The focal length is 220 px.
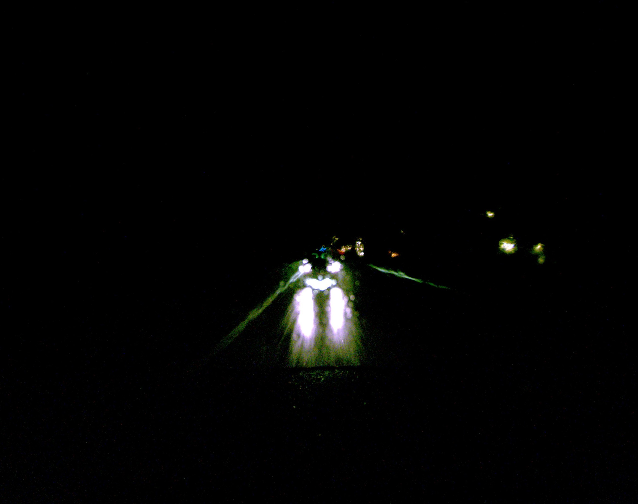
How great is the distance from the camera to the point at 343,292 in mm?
9108

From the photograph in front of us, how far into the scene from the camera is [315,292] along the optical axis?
10690mm

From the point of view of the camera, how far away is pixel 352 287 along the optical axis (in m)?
10.2

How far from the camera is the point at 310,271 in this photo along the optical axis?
11.1 m

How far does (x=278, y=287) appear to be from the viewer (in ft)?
32.7

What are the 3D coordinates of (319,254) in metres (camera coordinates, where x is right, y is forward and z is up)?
(-0.06, 12.37, 0.00)

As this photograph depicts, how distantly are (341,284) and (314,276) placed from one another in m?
1.56

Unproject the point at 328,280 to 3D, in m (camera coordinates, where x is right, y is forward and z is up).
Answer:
(0.39, 10.67, -1.25)

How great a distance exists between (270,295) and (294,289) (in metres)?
2.24

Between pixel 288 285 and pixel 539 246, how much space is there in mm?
92364

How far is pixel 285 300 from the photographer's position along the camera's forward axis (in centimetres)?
787

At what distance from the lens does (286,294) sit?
9.12 meters

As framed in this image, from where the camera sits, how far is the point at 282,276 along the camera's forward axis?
526 inches

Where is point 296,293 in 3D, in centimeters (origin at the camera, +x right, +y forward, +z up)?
(-98, 928, -160)

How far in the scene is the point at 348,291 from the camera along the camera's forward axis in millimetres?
9174
